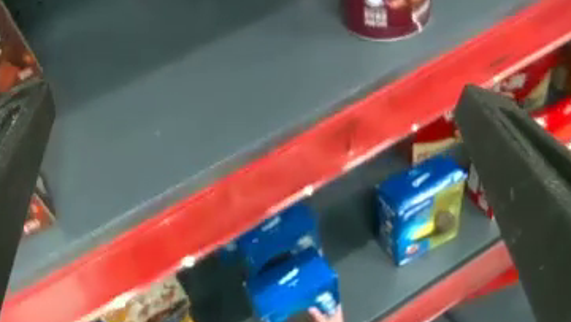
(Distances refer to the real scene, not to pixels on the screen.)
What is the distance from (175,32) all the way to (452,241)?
1.630 ft

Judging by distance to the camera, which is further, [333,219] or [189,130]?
[333,219]

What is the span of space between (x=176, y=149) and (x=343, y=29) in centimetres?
16.6

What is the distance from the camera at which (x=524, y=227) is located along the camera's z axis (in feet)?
0.351

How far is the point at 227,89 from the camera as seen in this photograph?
382 millimetres

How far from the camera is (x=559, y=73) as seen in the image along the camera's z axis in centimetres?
85.8

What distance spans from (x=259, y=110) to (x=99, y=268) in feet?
0.493

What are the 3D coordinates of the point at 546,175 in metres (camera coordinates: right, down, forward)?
(0.047, 0.002, 0.103)

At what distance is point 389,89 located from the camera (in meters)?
0.370

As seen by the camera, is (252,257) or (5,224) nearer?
(5,224)

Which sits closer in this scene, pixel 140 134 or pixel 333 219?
pixel 140 134

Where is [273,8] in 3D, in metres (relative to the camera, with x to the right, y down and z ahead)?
(-0.011, -0.132, 0.442)

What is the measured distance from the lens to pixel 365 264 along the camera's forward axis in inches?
28.92

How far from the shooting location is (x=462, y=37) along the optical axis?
39.5 centimetres

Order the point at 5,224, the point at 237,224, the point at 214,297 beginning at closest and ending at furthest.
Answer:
the point at 5,224 → the point at 237,224 → the point at 214,297

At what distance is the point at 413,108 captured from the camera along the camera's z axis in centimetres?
38.5

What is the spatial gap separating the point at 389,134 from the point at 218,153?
12.5cm

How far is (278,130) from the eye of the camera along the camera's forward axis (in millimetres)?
348

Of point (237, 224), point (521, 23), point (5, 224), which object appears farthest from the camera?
point (521, 23)

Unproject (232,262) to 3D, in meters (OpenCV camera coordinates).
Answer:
(-0.079, 0.146, 0.755)

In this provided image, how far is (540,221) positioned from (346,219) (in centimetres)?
68.5

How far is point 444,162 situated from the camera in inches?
26.42

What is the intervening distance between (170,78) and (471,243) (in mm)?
516
